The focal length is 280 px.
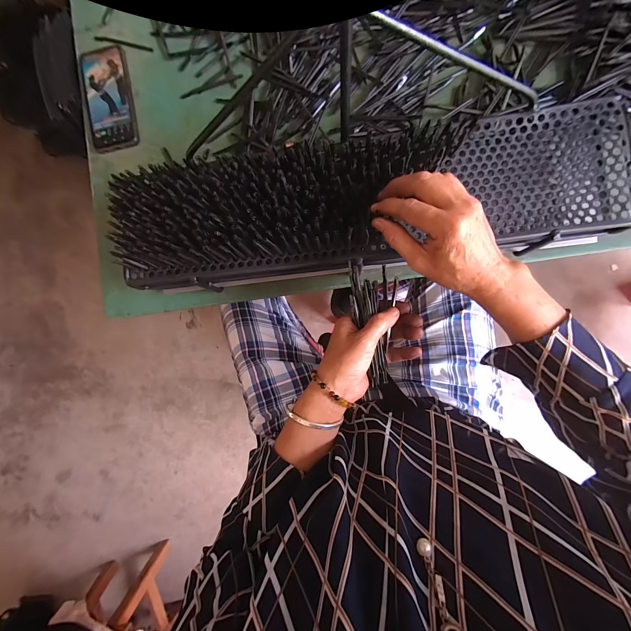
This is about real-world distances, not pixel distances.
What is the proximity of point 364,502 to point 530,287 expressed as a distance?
0.237 meters

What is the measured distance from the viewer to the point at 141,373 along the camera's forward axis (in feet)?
3.659

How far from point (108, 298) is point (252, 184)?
33.0 cm

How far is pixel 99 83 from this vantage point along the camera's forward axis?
0.461 metres

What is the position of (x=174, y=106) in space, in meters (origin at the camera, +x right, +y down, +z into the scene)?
(-0.228, -0.338, 0.455)

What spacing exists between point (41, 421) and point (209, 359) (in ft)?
2.584

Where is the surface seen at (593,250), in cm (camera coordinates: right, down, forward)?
(38.1, -8.9, 38.5)

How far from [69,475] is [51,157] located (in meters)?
1.325

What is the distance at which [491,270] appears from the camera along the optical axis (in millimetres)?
248

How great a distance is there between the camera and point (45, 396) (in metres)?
1.129

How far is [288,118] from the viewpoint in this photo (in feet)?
1.420

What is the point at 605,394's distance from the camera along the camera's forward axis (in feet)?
0.781

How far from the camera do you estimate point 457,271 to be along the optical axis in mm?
247

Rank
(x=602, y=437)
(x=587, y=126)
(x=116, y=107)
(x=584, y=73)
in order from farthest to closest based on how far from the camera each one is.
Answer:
(x=116, y=107)
(x=584, y=73)
(x=587, y=126)
(x=602, y=437)

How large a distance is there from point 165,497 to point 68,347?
29.52 inches

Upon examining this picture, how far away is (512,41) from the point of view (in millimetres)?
398

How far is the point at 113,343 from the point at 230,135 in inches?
39.12

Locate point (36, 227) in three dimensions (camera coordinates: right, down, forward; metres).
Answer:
(-1.215, -0.384, 1.225)

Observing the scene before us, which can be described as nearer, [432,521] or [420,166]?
[432,521]

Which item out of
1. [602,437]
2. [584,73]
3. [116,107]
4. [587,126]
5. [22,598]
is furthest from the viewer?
[22,598]

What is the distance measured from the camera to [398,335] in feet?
1.056

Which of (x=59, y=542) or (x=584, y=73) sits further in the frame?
(x=59, y=542)
